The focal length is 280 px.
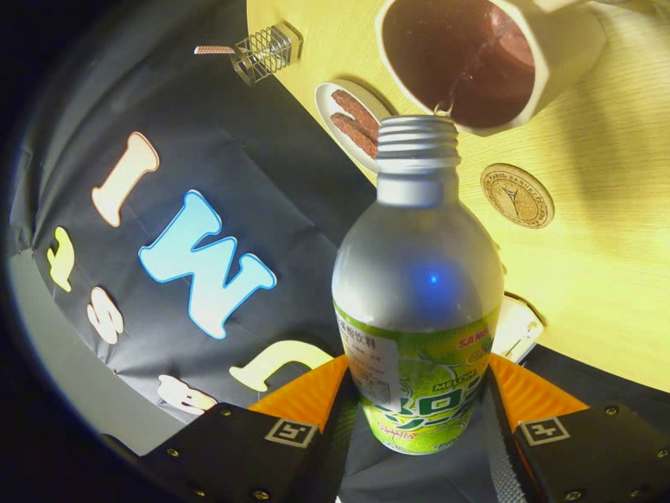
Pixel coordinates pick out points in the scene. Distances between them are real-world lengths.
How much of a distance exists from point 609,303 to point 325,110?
583 mm

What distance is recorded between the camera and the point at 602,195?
160 millimetres

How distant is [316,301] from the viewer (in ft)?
2.419

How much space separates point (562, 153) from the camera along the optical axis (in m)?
0.170

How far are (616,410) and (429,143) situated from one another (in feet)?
0.407

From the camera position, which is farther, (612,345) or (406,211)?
(612,345)

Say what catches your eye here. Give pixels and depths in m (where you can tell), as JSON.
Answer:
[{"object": "white mug", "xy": [567, 42]}, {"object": "clear ribbed holder", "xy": [266, 51]}, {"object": "round cork coaster", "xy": [518, 194], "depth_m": 0.257}, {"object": "small white dish", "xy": [326, 103], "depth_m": 0.426}, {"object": "silver bottle", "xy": [416, 268], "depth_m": 0.079}]

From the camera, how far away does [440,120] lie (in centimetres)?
7.8

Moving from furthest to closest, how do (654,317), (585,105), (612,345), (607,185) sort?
(612,345) → (654,317) → (607,185) → (585,105)

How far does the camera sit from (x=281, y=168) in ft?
2.285

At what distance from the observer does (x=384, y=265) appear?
0.083 m

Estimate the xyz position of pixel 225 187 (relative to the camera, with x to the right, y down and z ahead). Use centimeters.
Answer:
(-30.1, -18.6, 70.1)

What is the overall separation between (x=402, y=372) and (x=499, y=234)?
35.5cm

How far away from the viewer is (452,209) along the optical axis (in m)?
0.085

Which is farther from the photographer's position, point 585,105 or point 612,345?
point 612,345

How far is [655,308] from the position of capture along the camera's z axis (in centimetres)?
16.4

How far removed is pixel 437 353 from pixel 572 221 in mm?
261

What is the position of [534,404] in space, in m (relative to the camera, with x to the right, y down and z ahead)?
(0.069, 0.069, 0.072)
